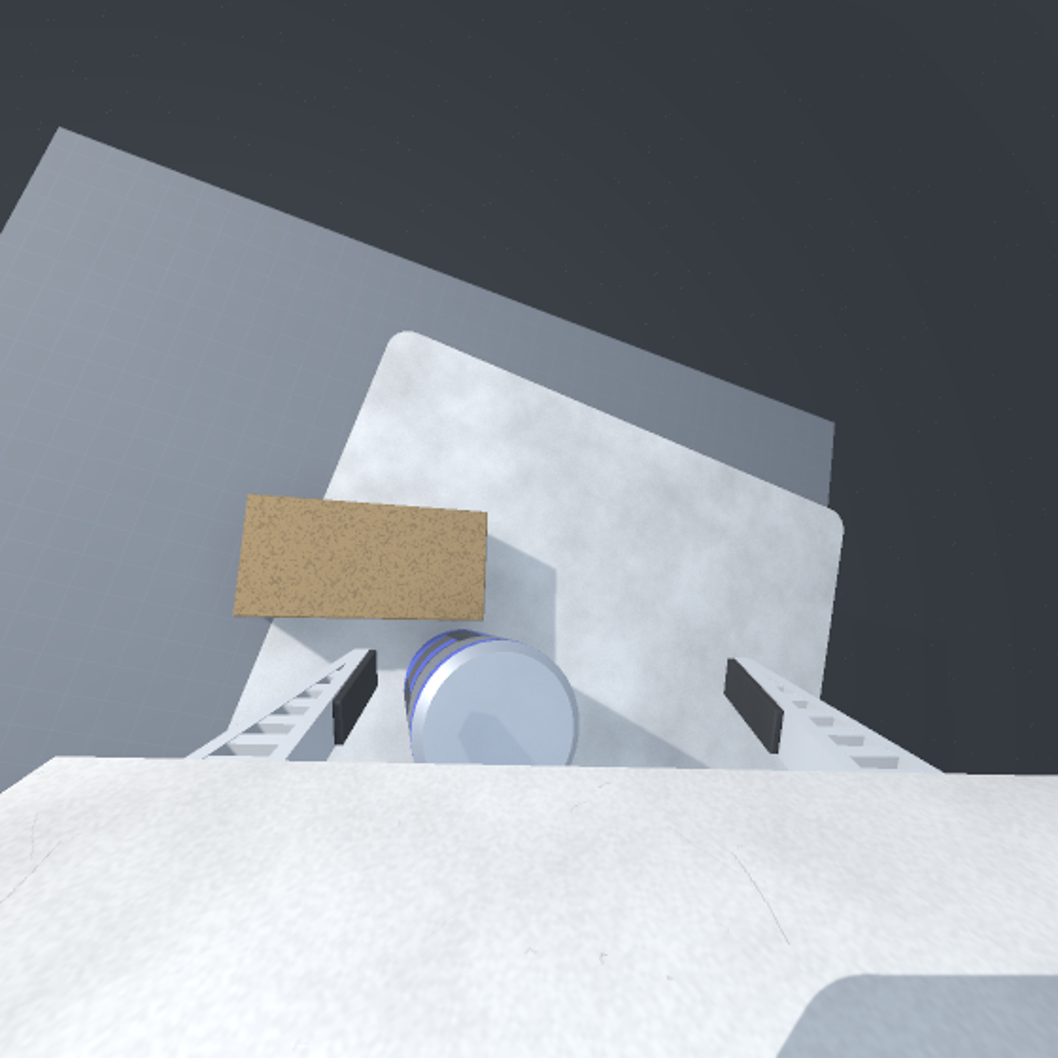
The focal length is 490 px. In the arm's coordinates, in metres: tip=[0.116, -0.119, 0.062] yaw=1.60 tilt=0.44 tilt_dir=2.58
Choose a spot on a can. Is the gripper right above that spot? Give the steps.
Can: at (488, 703)
Spot straight below the gripper: (516, 658)
Offset right in the image ≈ -0.010 m
Offset up in the image ≈ -0.017 m
Image right, in the arm's axes = (cos(yaw), sin(yaw)) = (cos(1.60), sin(1.60)) = (-0.029, 1.000)
Image up, in the arm's axes = (-sin(yaw), cos(yaw)) = (-1.000, -0.029)
Move = offset right · image right + offset up · image up = -0.010 · (-0.029, 1.000) + (-0.017) · (-1.000, -0.029) = (0.017, -0.010) m
Goal = tip + move = (0.116, -0.119) + (0.017, -0.010) = (0.133, -0.129) m
Length of the move = √(0.017² + (-0.010)²) = 0.01972 m
Lined up (within 0.02 m)? 0.01972 < 0.02, so yes
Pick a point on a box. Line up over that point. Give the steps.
Box: at (359, 562)
Spot straight below the gripper: (516, 658)
Offset right in the image ≈ -0.066 m
Offset up in the image ≈ 0.041 m
Image right, in the arm's axes = (cos(yaw), sin(yaw)) = (cos(1.60), sin(1.60)) = (-0.029, 1.000)
Image up, in the arm's axes = (-sin(yaw), cos(yaw)) = (-1.000, -0.029)
Move = offset right · image right + offset up · image up = -0.066 · (-0.029, 1.000) + 0.041 · (-1.000, -0.029) = (-0.039, -0.067) m
Goal = tip + move = (0.116, -0.119) + (-0.039, -0.067) = (0.077, -0.186) m
Length of the move = √((-0.039)² + (-0.067)²) = 0.078 m
Already lined up (within 0.02 m)? 0.078 ≥ 0.02, so no
